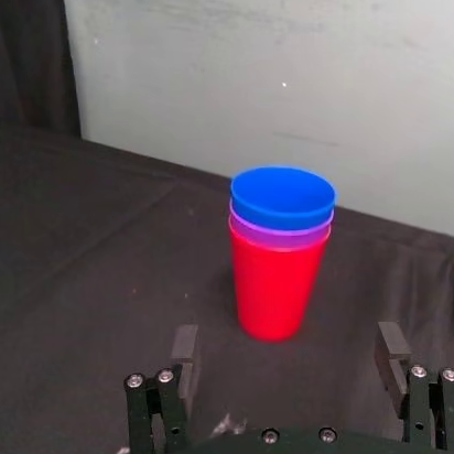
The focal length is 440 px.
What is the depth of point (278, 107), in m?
0.758
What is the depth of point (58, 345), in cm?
27.7
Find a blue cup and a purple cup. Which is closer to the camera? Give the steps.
Blue cup: pixel (285, 198), depth ≈ 29.5 cm
Purple cup: pixel (269, 237), depth ≈ 24.3 cm
Depths: 24.3 < 29.5
Closer: purple cup
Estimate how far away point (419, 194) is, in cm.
72.1
